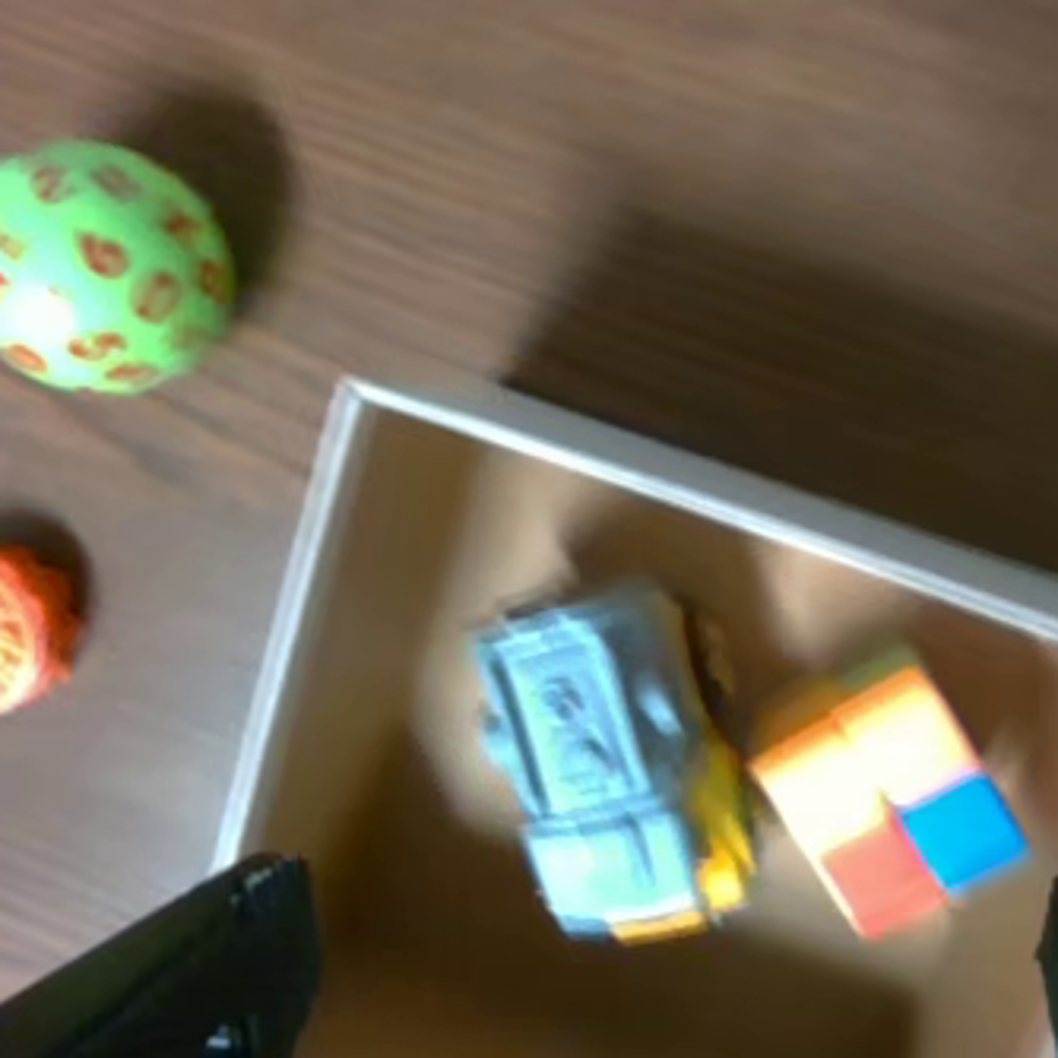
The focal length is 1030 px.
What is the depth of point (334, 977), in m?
0.31
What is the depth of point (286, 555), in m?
0.32
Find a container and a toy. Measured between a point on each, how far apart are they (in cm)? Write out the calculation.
Container: at (783, 1031), depth: about 32.7 cm
Toy: at (87, 239), depth: about 25.0 cm
Difference across the image: about 29.1 cm
Depth difference = 32.7 - 25.0 = 7.7 cm
Straight-line distance = sqrt(difference across the image^2 + depth difference^2) = sqrt(29.1^2 + 7.7^2) = 30.1 cm
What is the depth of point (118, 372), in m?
0.27
